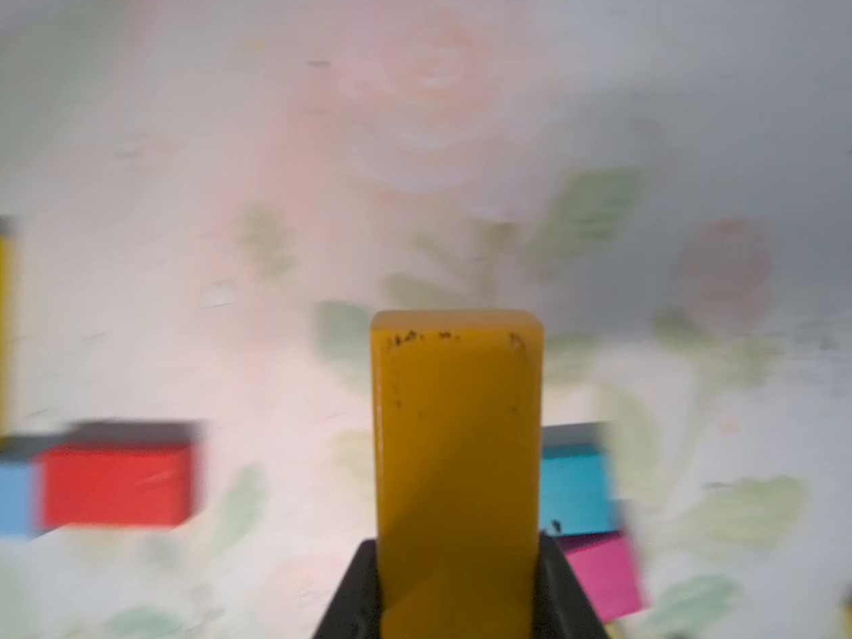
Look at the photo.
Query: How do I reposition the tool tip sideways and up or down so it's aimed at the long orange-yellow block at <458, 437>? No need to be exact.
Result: Right: 0 cm, up: 3 cm
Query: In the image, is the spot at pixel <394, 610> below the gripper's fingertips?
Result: Yes
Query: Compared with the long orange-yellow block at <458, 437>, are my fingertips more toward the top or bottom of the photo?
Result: Bottom
